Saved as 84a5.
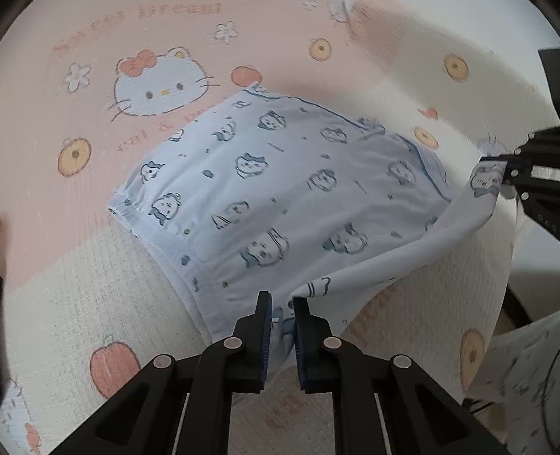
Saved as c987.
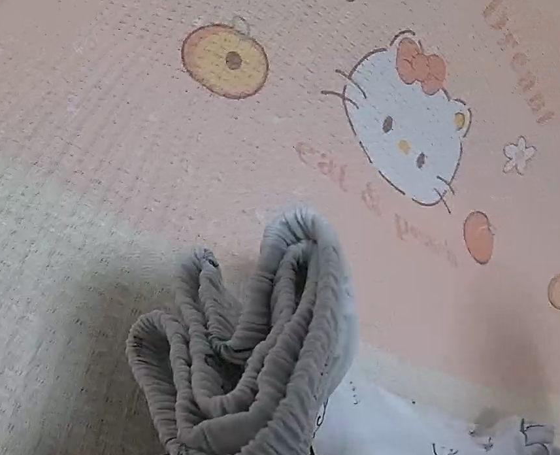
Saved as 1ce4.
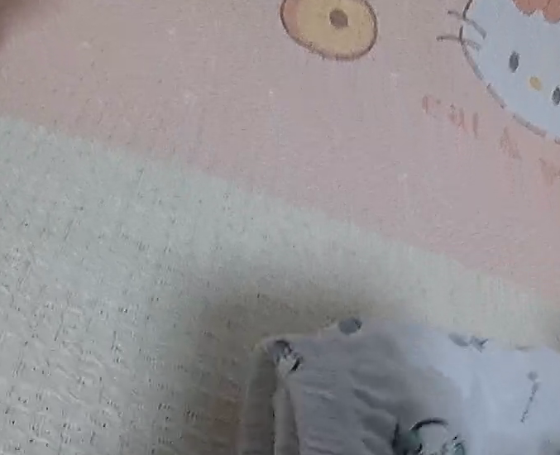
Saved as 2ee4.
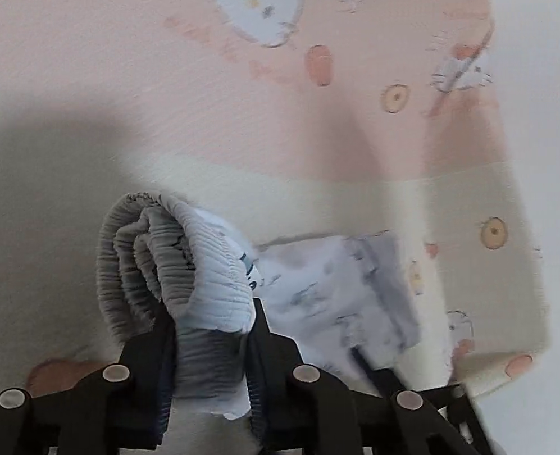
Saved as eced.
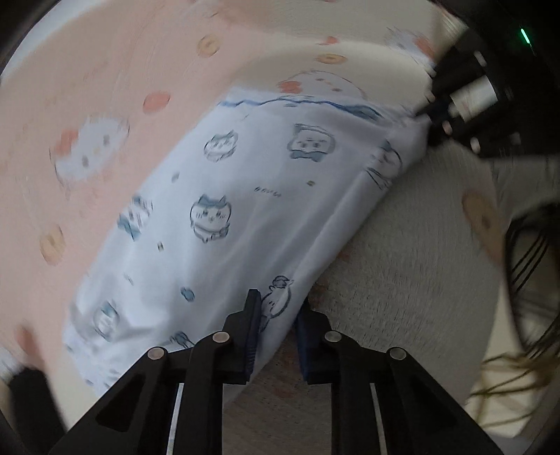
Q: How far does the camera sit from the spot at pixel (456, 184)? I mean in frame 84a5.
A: 261 mm
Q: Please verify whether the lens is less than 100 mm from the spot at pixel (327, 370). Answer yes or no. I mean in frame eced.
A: Yes
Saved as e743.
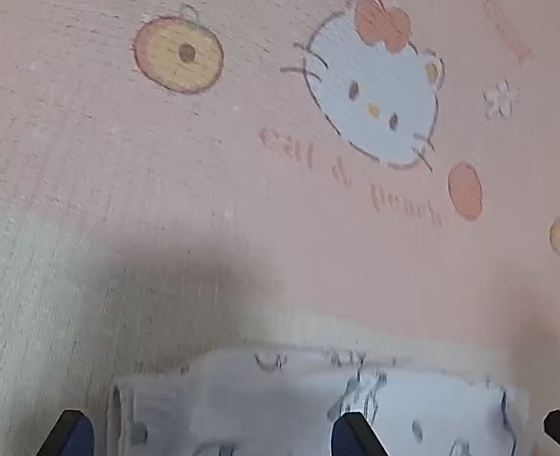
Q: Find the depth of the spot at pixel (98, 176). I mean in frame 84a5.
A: 238 mm
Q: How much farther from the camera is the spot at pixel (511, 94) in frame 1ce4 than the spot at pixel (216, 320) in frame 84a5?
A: 232 mm
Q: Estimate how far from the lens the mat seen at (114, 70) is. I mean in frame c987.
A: 232 mm
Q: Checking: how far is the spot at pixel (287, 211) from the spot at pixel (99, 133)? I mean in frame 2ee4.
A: 165 mm
